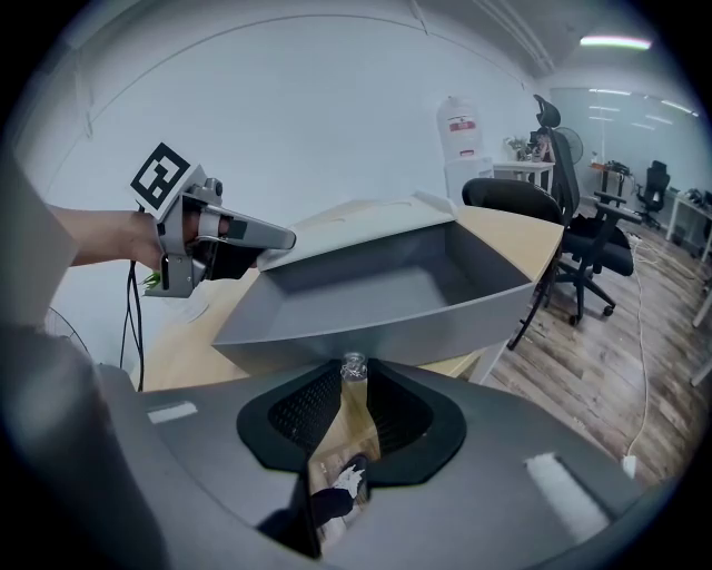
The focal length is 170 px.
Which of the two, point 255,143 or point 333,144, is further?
point 333,144

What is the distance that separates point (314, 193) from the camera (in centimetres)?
87.4

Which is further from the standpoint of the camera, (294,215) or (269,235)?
(294,215)

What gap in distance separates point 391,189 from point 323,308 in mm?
1110

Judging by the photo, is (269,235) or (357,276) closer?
(269,235)

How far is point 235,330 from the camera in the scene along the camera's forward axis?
144 millimetres

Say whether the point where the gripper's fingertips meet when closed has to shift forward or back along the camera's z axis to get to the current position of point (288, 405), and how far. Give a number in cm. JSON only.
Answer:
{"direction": "back", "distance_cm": 4.6}

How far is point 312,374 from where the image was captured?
0.079 metres

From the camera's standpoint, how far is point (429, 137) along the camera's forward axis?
0.978 m

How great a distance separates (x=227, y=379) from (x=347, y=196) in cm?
102.9

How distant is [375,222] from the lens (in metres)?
0.196

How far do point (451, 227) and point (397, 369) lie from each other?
156mm

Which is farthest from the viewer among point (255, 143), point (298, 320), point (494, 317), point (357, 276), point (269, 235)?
point (255, 143)

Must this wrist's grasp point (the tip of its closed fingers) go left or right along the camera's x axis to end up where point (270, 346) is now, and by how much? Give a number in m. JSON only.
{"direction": "left", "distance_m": 0.057}

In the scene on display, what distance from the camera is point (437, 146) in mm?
1033

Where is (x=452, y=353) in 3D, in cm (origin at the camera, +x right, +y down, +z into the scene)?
(7.1, 5.4, 11.1)

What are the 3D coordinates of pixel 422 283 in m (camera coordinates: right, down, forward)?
(0.072, 0.002, 0.180)

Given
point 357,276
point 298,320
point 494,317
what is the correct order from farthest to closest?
1. point 357,276
2. point 298,320
3. point 494,317

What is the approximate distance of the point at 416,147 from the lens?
3.221 ft

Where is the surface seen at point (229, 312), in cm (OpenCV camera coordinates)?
(-25.2, 6.2, 28.3)

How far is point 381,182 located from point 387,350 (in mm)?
1139

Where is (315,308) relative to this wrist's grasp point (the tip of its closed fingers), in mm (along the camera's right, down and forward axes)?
(-44, -19, 94)

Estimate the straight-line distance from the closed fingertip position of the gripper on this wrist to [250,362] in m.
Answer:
0.093

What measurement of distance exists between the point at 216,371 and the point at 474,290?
1.055 feet

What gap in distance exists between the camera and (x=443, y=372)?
0.378ft

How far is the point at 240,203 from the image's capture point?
28.87 inches

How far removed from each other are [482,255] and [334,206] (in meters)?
0.966
